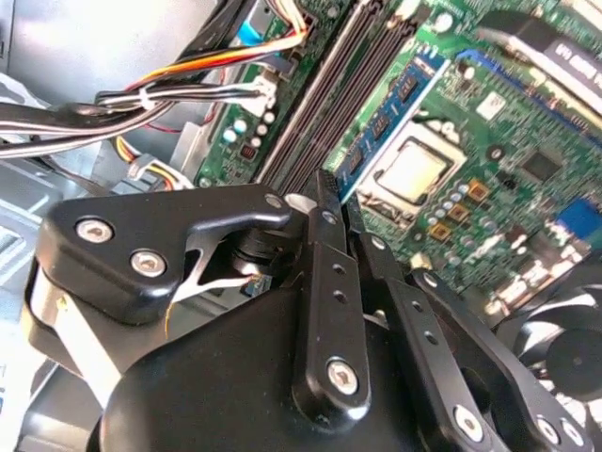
The camera depth at the round black fan at (564, 362) is 19 cm.
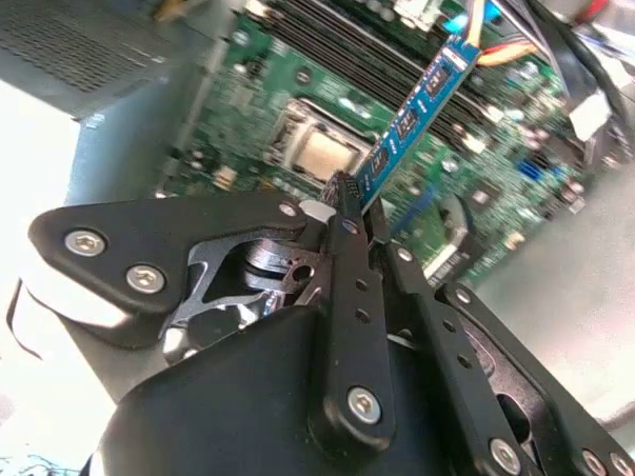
The camera depth at the spot at (454, 271) is 32 cm.
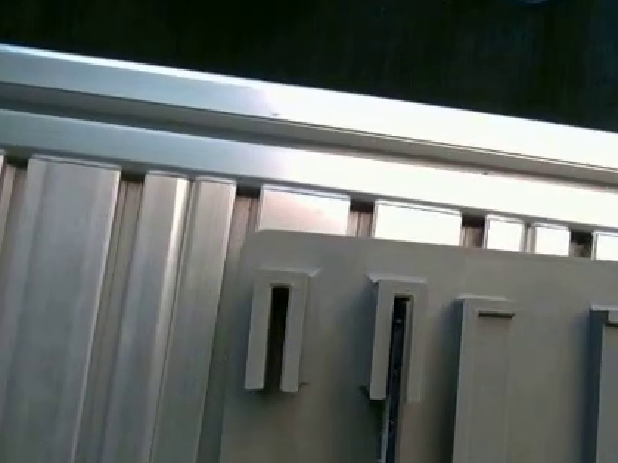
The camera depth at the spot at (503, 39) is 105 cm.
